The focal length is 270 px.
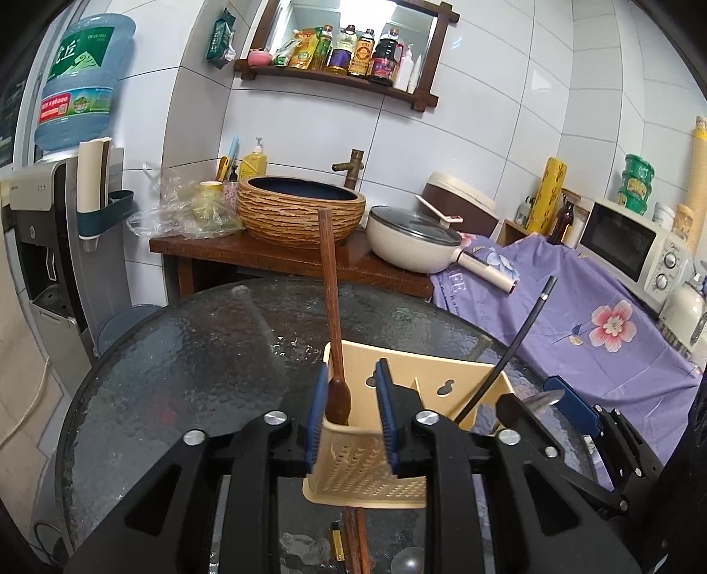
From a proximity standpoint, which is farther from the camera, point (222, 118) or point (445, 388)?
point (222, 118)

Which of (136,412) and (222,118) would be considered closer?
(136,412)

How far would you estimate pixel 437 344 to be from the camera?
48.3cm

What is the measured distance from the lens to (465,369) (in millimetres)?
195

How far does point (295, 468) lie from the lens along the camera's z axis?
0.199 feet

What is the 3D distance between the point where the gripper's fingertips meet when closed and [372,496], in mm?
156

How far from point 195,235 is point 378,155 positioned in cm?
71.9

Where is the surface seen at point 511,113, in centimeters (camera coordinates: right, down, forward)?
(69.6, -80.7, 83.7)

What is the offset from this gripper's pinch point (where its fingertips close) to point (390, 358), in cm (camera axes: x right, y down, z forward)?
(2.7, 0.9, 6.0)

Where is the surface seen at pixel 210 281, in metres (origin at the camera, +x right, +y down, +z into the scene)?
(-0.443, -0.048, 0.759)

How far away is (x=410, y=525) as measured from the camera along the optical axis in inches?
7.62

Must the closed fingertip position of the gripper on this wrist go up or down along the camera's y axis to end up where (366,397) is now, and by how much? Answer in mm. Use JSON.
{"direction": "down", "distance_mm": 45}

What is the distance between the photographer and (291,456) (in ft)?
0.20

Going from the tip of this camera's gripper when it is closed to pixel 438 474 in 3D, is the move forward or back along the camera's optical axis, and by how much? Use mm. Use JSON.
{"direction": "back", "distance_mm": 80}

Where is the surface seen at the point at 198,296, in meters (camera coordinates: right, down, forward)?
(-0.280, -0.001, 0.436)

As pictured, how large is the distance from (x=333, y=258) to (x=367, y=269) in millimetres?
546

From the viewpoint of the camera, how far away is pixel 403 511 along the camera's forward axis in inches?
8.17

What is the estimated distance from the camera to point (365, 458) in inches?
5.67

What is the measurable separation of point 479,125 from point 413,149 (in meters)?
0.33

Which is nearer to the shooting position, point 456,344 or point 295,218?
point 456,344

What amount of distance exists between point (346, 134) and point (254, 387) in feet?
3.07

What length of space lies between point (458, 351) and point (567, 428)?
0.891 ft

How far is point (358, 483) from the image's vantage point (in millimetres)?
171

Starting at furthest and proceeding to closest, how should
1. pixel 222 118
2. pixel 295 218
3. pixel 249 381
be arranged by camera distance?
pixel 222 118 > pixel 295 218 > pixel 249 381

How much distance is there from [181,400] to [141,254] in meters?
0.66

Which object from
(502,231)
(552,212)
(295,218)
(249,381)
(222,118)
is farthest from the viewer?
(502,231)

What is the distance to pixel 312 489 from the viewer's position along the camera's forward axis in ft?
0.65
